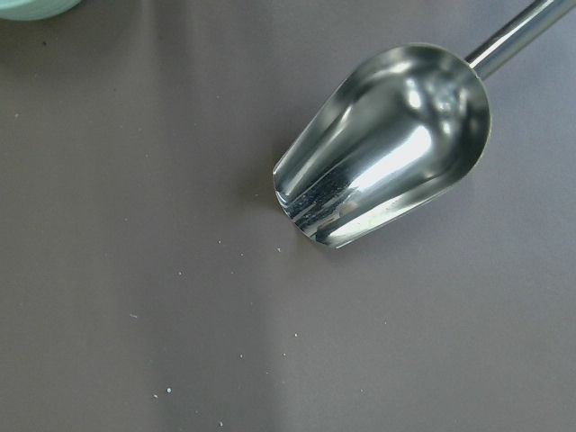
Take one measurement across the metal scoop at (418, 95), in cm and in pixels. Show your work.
True span ≈ 9.3 cm
Opposite edges: (377, 54), (480, 157)
Span in the image = √((480 - 377)² + (157 - 54)²) = 146 px
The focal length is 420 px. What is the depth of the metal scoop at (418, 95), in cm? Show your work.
Distance = focal length × true span / span in the image = 420 × 9.3 / 146 = 26.8 cm
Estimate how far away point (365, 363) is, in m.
0.30
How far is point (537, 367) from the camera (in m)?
0.29
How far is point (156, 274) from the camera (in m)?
0.31
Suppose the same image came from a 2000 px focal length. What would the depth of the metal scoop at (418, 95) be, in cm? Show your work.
Distance = focal length × true span / span in the image = 2000 × 9.3 / 146 = 127.4 cm
